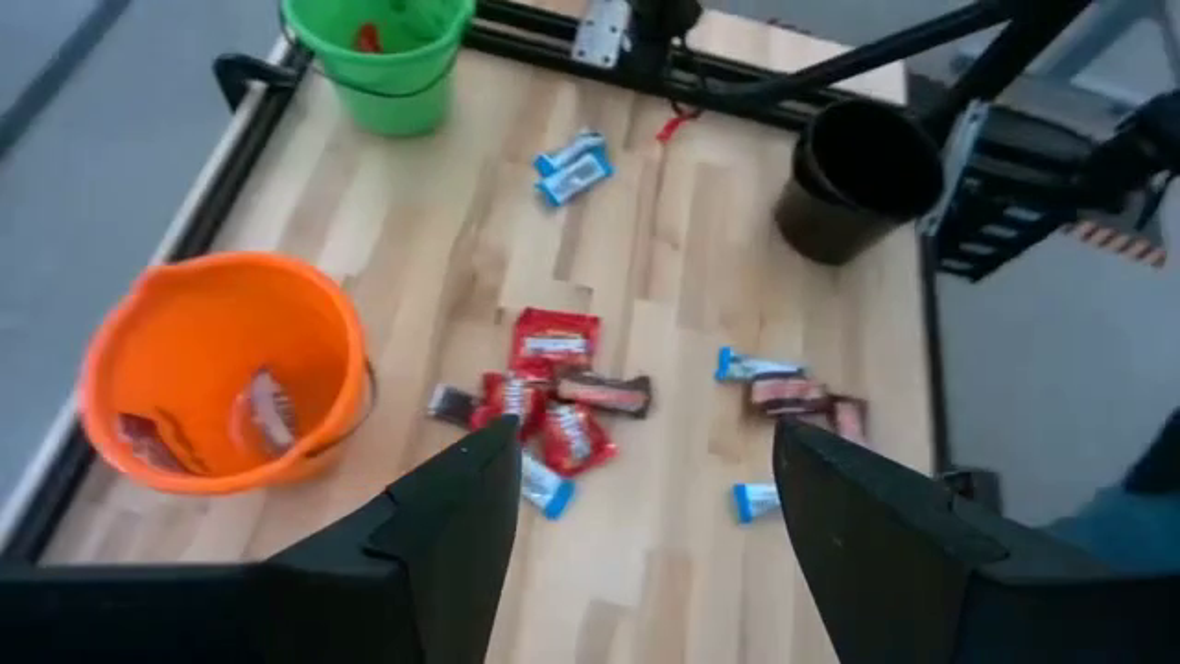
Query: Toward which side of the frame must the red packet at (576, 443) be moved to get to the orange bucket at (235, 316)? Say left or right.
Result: left
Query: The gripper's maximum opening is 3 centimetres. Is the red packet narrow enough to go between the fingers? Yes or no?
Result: no
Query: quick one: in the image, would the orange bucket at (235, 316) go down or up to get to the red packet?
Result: down
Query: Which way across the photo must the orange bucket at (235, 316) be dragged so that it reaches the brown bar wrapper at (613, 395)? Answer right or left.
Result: right
